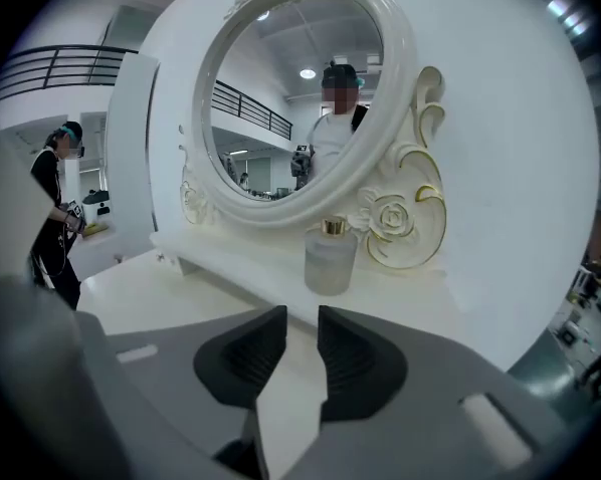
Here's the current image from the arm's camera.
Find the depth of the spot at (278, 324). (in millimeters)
around 88 mm
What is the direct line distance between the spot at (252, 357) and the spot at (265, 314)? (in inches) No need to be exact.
around 1 in
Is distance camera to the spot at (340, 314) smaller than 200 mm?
yes
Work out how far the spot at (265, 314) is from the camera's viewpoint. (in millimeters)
around 86 mm
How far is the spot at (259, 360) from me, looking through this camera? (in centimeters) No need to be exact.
around 7 cm
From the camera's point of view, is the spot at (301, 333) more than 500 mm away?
no
